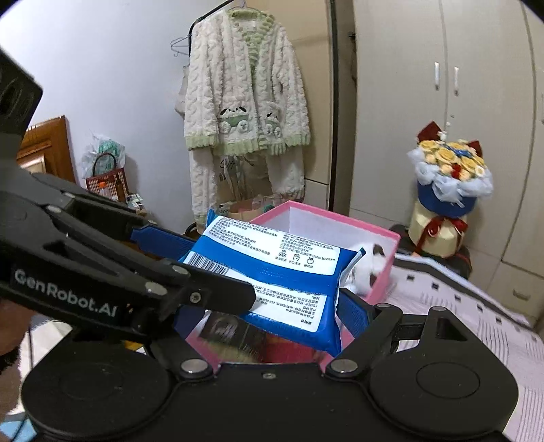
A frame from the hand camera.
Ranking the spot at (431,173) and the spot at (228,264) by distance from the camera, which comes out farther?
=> spot at (431,173)
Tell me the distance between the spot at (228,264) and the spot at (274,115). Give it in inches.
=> 40.4
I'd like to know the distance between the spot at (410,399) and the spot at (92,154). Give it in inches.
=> 55.5
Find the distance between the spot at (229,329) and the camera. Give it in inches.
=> 9.6
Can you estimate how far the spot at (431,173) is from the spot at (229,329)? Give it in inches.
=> 23.8
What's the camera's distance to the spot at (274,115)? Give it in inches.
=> 40.0
